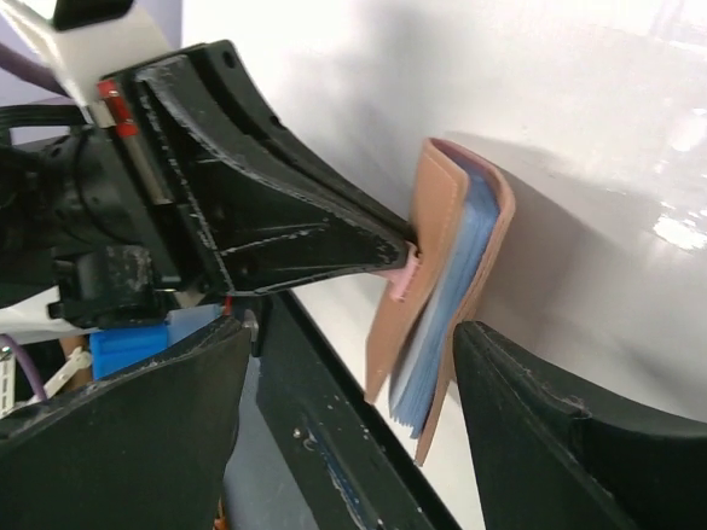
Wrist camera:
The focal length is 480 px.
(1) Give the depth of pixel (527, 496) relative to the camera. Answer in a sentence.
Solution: Pixel (527, 496) has a depth from the camera of 85 millimetres.
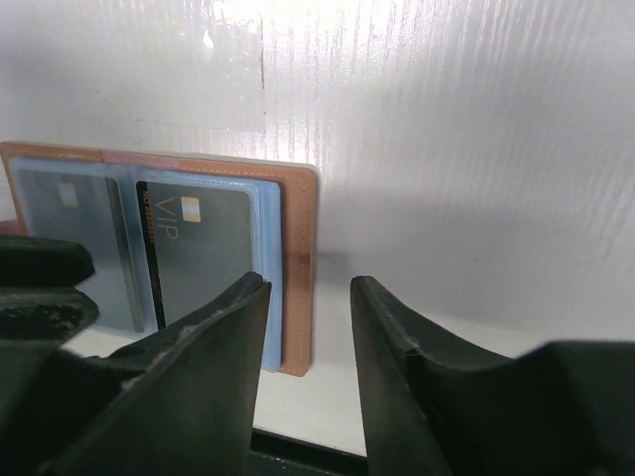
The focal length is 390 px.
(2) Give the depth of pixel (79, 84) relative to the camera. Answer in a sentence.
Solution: Pixel (79, 84) has a depth from the camera of 167 millimetres.
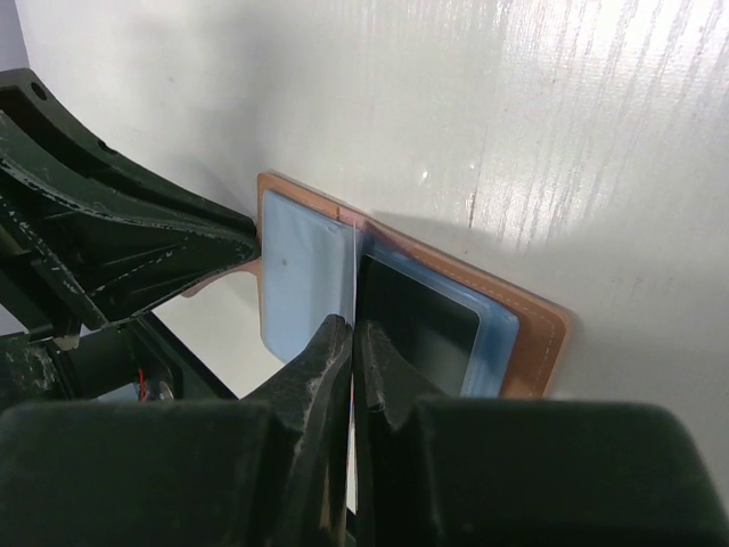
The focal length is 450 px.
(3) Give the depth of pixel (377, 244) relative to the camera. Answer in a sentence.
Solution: Pixel (377, 244) has a depth from the camera of 173 millimetres.
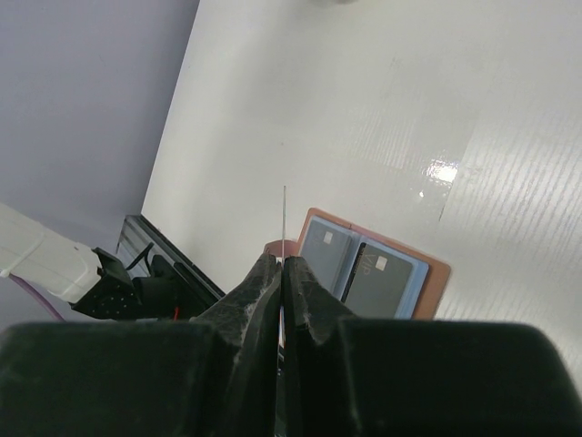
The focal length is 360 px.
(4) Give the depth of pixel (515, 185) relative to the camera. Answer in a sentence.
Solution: Pixel (515, 185) has a depth from the camera of 249 millimetres.
